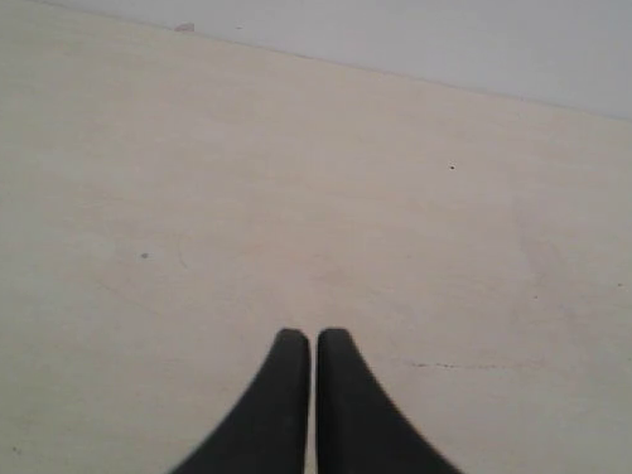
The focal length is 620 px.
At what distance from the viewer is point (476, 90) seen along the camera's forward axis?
2.143 feet

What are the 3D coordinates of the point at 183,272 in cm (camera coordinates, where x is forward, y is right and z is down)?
(38.6, -8.2, 2.2)

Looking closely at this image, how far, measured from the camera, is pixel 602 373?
38.0 centimetres

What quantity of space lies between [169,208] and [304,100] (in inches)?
8.26

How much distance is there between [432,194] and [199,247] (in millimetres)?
194

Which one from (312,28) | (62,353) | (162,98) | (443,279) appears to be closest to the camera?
(62,353)

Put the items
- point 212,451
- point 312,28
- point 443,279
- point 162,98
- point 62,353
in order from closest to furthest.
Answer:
point 212,451
point 62,353
point 443,279
point 162,98
point 312,28

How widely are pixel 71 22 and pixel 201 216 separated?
348 millimetres

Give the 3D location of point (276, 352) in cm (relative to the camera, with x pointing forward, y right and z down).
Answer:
(10.5, -0.7, 1.9)

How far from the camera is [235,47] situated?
655mm

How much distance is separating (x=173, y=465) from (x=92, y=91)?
1.180 ft

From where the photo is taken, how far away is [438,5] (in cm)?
60.0

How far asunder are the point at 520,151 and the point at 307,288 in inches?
11.17

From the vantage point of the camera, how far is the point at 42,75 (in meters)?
0.547

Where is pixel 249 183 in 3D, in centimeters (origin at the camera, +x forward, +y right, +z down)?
(46.7, -5.0, -4.0)

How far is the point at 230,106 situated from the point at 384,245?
0.210 meters

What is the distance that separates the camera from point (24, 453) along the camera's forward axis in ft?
0.941

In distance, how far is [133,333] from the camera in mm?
346

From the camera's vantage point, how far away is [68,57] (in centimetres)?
58.2

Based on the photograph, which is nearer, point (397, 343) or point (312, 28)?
point (397, 343)

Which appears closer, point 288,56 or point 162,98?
point 162,98

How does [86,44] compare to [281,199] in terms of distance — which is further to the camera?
[86,44]

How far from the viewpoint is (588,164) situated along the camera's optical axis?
570 mm
